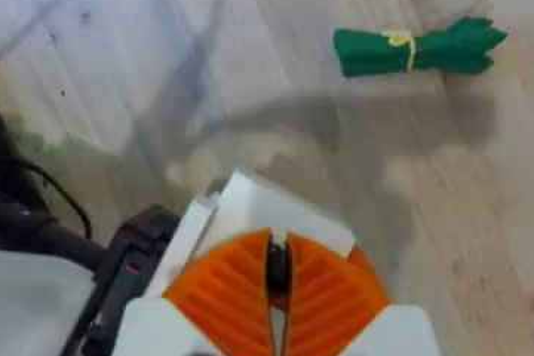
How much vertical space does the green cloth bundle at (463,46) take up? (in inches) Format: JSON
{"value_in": 1.2}

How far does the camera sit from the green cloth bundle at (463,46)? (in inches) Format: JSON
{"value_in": 12.4}

